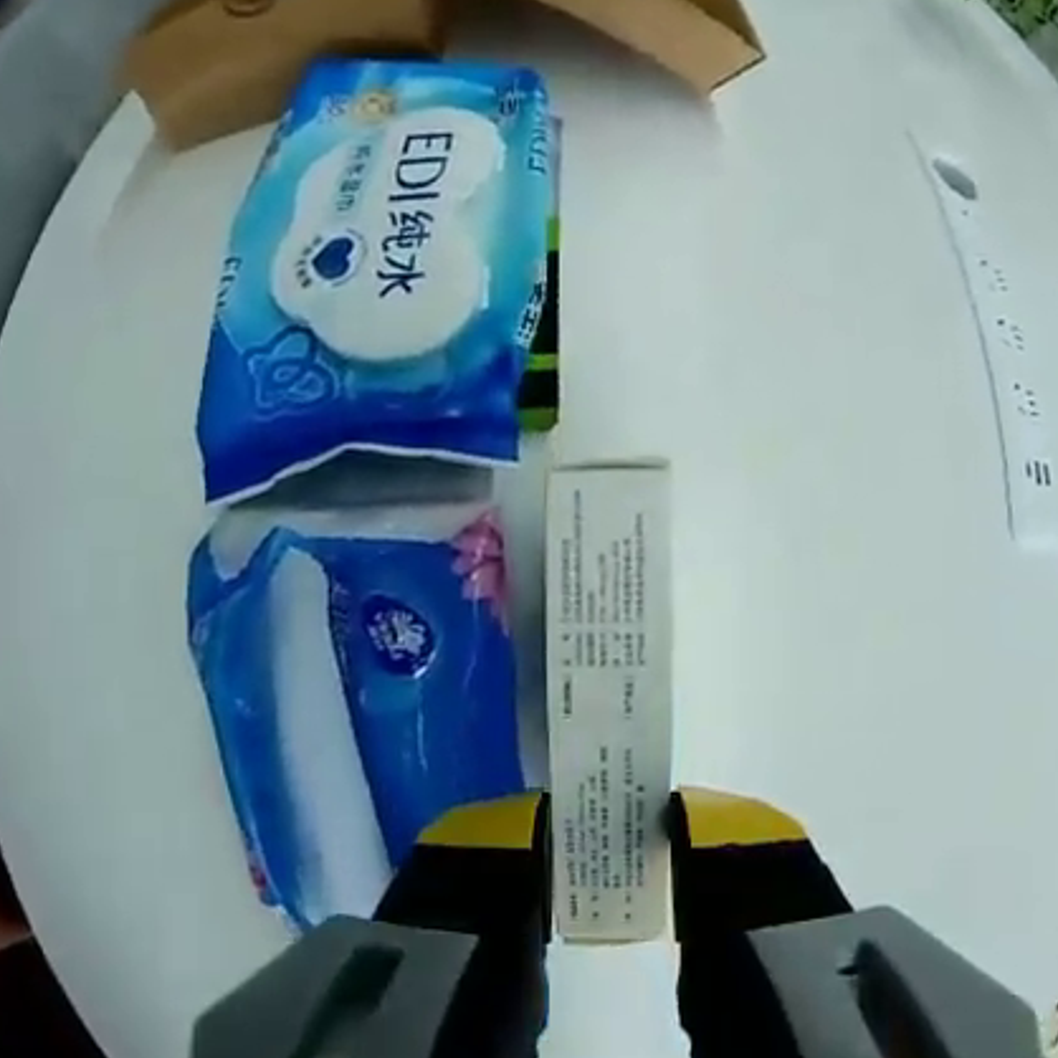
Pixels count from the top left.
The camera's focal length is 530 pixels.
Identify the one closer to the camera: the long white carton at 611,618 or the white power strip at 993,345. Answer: long white carton
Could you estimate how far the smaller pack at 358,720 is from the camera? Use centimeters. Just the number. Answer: 10.6
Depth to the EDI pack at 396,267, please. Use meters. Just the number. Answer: 0.134
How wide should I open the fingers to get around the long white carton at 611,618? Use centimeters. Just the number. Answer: 2.7
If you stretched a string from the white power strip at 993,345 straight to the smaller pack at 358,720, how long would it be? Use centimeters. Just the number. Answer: 33.2
